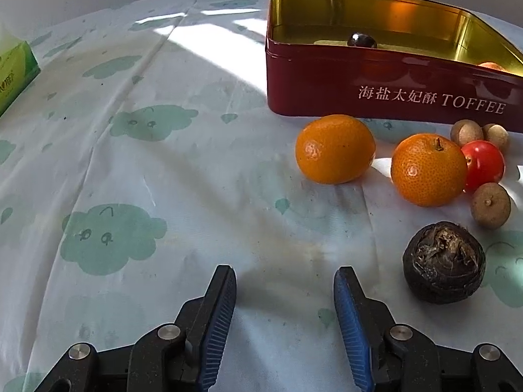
**Pulling a string tight with the small dark round fruit at pixel (443, 258) as the anchor and the orange at pixel (335, 148) as the far end, which way does it stretch in the image, left or right?**
left

**In standard image coordinates, where y grows downward, which of the small dark round fruit at pixel (443, 258) or the orange at pixel (335, 148) has the smaller y value?**
the orange

**With y measured upward from the image's bottom edge, is the y of the small dark round fruit at pixel (443, 258) less than the y of the orange at pixel (335, 148)?**
yes

**Putting the orange at pixel (335, 148) and the small dark round fruit at pixel (443, 258) in a lunchbox without changing their sideways order in the image, on which side does the orange at pixel (335, 148) end up: left or right?**
left

